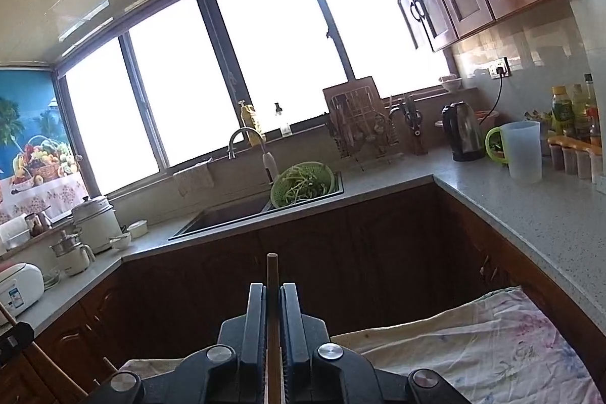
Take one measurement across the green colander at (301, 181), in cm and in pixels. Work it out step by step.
True span ≈ 30.4 cm
Opposite edges: (271, 190), (333, 173)
Span in pixels = √((333 - 271)² + (190 - 173)²) = 64 px
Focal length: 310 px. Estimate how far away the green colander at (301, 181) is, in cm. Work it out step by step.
Distance from the camera = focal length × true span / span in pixels = 310 × 30.4 / 64 = 147.2 cm
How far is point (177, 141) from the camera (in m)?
1.961
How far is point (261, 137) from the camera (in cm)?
155.7
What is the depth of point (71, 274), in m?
1.317
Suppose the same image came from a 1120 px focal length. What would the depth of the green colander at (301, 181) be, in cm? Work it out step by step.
Distance from the camera = focal length × true span / span in pixels = 1120 × 30.4 / 64 = 532.0 cm
